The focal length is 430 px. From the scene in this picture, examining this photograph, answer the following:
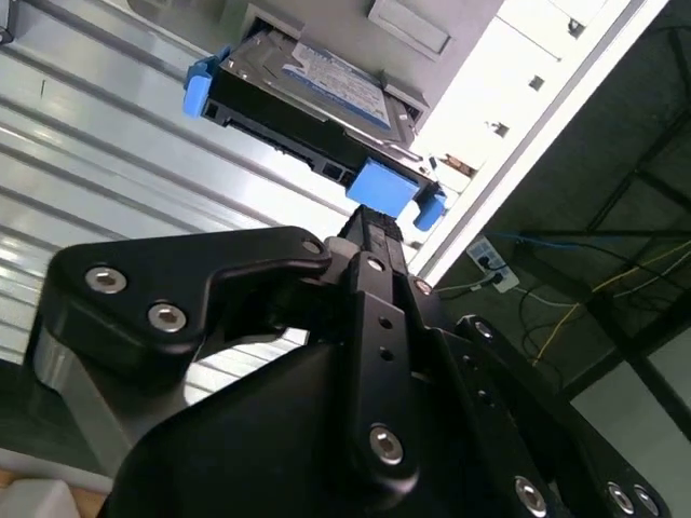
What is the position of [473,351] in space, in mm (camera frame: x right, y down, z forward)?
(31, 23, 101)

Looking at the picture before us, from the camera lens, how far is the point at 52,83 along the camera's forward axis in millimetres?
308

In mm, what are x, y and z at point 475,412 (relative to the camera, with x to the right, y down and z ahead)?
(25, 30, 81)

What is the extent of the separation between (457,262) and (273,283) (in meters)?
1.342

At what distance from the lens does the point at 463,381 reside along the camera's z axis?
0.289 ft

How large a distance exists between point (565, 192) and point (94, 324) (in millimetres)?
1386

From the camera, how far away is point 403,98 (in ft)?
0.898

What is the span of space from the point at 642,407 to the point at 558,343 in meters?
0.338

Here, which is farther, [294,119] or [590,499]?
[294,119]

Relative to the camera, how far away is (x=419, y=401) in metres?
0.088

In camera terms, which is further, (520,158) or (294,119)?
(520,158)

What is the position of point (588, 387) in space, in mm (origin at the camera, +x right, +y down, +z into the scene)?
(976, 527, 1688)

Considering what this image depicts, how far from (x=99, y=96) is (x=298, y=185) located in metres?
0.161

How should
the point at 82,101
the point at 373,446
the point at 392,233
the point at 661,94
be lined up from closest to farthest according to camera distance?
the point at 373,446 < the point at 392,233 < the point at 82,101 < the point at 661,94

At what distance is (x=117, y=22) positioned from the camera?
0.287 m

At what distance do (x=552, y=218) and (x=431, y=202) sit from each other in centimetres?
126.5

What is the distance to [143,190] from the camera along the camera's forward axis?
357mm

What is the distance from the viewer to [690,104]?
43.93 inches

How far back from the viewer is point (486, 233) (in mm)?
1324

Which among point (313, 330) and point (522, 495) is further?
point (313, 330)

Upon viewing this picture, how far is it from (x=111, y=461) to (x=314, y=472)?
3.2cm

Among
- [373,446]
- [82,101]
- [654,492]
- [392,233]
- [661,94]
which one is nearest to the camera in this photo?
[373,446]

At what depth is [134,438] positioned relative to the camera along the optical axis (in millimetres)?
63
